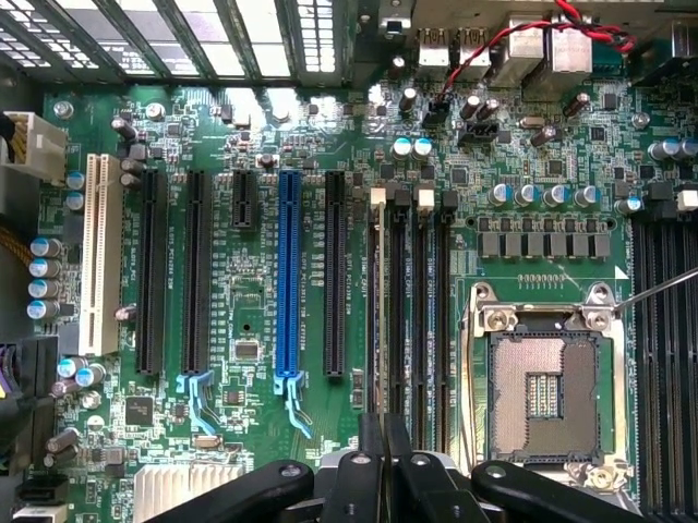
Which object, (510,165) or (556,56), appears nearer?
(556,56)

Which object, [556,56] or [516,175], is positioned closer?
[556,56]

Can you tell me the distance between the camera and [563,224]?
20.0 centimetres

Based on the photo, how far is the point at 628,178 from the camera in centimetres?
20.2

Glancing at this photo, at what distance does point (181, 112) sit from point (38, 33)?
57 mm

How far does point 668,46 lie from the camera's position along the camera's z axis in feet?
0.601

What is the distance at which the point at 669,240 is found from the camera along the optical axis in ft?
0.651

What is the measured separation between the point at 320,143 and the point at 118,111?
0.095 meters

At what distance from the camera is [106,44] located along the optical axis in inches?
6.69

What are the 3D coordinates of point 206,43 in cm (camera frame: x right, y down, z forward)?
(-5.6, -8.9, 17.0)

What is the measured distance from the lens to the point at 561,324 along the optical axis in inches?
7.74

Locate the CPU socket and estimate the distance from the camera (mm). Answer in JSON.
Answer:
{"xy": [541, 381], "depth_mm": 195}

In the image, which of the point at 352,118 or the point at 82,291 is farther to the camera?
the point at 352,118

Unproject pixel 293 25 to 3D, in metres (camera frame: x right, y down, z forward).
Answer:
(-0.020, -0.088, 0.155)

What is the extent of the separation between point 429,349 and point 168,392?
0.392ft

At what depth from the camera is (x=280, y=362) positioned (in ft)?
0.611

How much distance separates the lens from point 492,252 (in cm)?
19.5

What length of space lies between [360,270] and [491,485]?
0.386 feet
